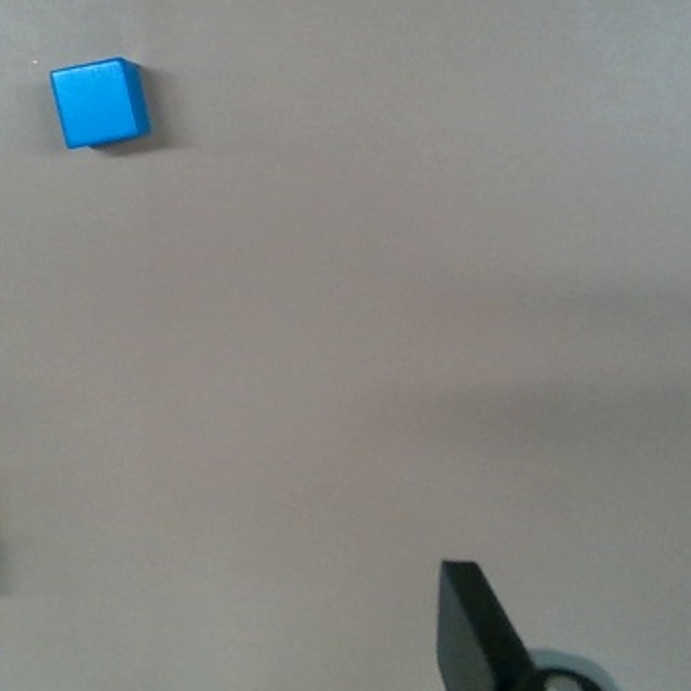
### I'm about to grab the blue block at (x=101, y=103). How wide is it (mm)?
54

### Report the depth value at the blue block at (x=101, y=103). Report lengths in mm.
484

